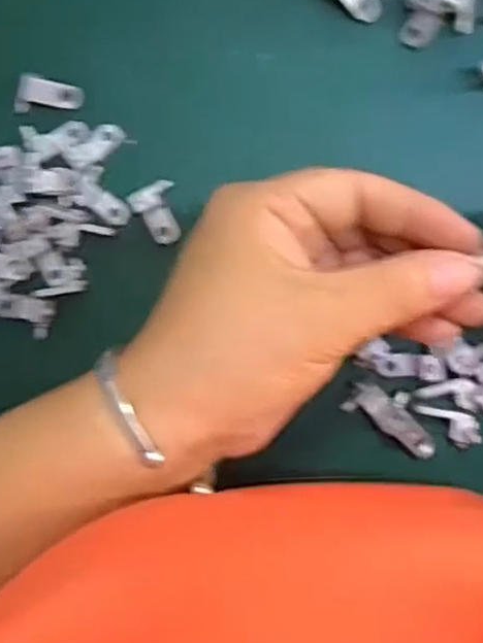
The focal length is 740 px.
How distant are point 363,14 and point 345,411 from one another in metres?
0.161

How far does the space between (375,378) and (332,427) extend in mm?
26

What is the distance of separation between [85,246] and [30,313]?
3.7cm

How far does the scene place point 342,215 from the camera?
23.7 cm

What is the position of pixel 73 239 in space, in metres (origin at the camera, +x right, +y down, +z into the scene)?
(-0.070, -0.035, 0.302)

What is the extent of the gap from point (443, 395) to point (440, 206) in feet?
0.303

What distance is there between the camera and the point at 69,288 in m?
0.307

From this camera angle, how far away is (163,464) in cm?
22.9

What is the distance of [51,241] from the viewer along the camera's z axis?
0.301m

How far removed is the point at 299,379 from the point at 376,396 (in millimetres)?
87

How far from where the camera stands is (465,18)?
0.286 meters

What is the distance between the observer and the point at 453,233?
0.238 metres

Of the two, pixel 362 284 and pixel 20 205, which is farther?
pixel 20 205

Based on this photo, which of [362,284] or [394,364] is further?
[394,364]

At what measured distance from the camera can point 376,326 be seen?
230 mm

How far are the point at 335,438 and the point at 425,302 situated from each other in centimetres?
9.4

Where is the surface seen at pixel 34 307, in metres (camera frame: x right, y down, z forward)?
(-0.088, -0.006, 0.307)

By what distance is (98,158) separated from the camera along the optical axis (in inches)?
11.80

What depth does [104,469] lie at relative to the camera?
8.90 inches

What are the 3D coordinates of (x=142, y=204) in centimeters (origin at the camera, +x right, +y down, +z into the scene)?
(-4.0, -4.8, 29.6)
